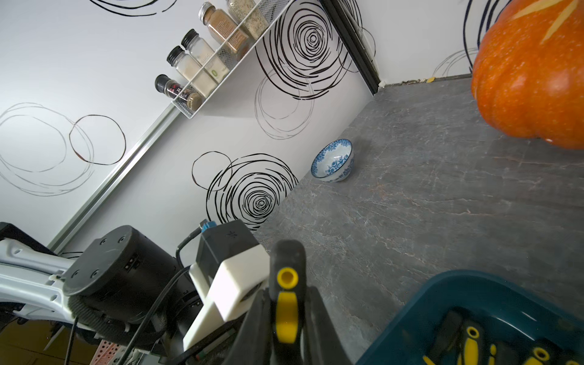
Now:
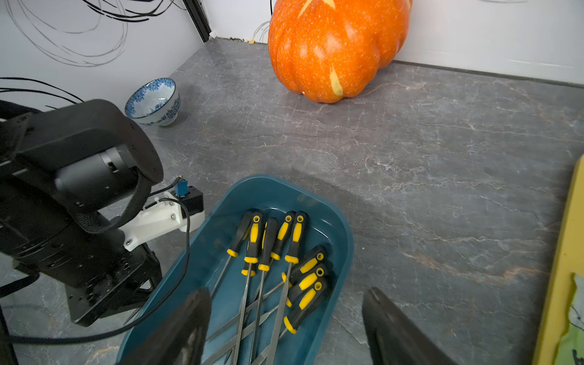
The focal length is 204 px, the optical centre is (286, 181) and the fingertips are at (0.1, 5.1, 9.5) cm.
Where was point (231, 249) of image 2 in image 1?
[428, 356]
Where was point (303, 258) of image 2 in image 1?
out of view
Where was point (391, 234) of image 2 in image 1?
out of view
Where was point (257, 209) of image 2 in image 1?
[468, 311]
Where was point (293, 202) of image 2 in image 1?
[547, 325]
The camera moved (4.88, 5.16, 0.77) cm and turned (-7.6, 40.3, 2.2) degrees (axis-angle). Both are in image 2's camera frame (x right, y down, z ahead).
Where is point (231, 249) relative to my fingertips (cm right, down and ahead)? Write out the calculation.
Same point in image 1: (428, 356)
Lens distortion: small, but non-square pixels can throw off triangulation
Depth: about 27.3 cm
Right of the camera: about -7.3 cm
Down from the camera: about 8.4 cm
From the fingertips = (right, down, depth) - fingertips = (-7.3, 8.4, 27.3) - (0.1, 5.1, 9.5) = (-7.4, 3.3, 17.8) cm
Is that point where the fingertips would close? no
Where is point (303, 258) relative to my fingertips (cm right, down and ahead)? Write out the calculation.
Same point in image 1: out of view, so can't triangulate
Depth: about 24.9 cm
Right of the camera: about 2.1 cm
Down from the camera: about 8.7 cm
From the fingertips = (right, down, depth) - fingertips = (2.1, 8.7, 24.9) - (0.1, 5.1, 9.5) = (2.0, 3.6, 15.4) cm
Is that point where the fingertips would close? no
